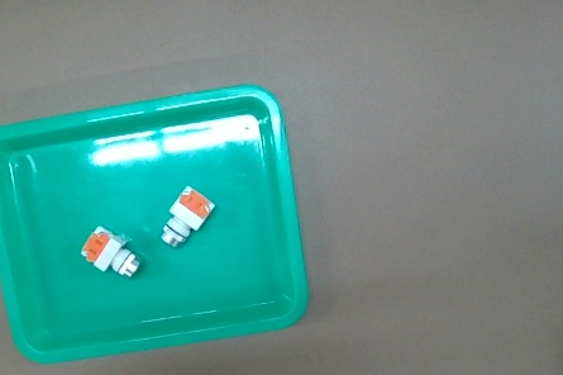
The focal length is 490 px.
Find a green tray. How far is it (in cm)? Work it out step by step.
Location: (58, 176)
Endpoints: (124, 105), (161, 346)
Size in the image = √((161 − 124)² + (346 − 105)²) = 244 px
Real size ≈ 26.3 cm
Depth = focal length × real size ÷ size in the image = 490 × 26.3 ÷ 244 = 52.8 cm
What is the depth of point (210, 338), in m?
0.541
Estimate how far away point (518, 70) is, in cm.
53.1
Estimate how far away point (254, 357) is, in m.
0.573
